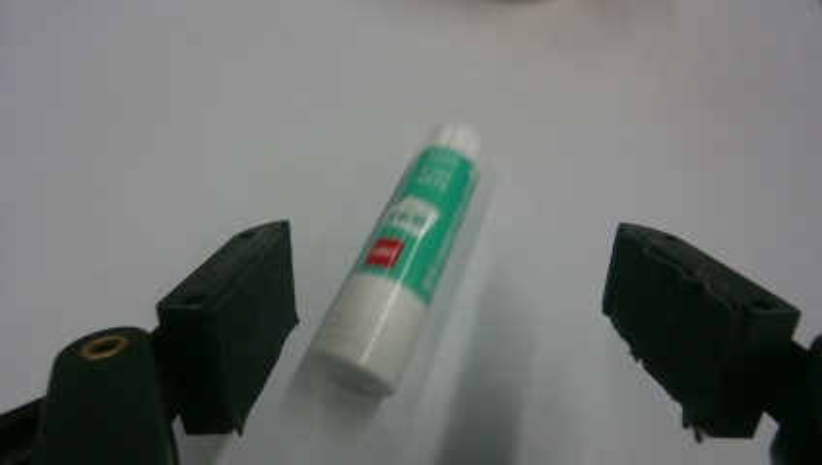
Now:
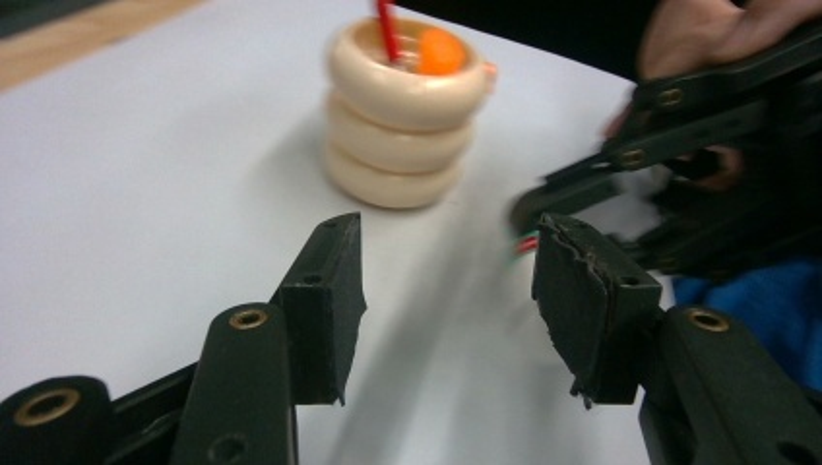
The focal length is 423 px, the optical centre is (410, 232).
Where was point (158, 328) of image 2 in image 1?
[302, 95]
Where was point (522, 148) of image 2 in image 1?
out of view
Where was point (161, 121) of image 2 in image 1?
out of view
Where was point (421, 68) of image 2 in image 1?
out of view
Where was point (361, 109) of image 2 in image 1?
out of view
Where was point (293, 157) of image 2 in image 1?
out of view
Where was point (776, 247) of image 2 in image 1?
moved
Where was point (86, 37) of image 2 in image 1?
out of view
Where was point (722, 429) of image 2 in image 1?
on the gripper
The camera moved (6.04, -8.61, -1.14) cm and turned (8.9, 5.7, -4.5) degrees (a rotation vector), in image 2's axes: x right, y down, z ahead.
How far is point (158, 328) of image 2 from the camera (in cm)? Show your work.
Same point in image 1: (302, 95)
Lens distortion: small
Without the rotation = (302, 95) rotated by (-8.9, -5.7, 4.5) degrees = (270, 152)
Parallax in y = 152 - 328 = -176 px
Pixels from centre = 152 - 232 = -80 px
Depth = (focal length * move down - pixels from centre * move ahead) / parallax = (423 * (-8.61) - (-80) * (-1.14)) / (-176) = (-3642.03 - 91.2) / (-176) = -3733.23 / (-176) = 21.2 cm
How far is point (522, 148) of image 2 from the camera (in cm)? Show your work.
Same point in image 1: out of view, so can't triangulate
Depth by eye ~ 38.7 cm
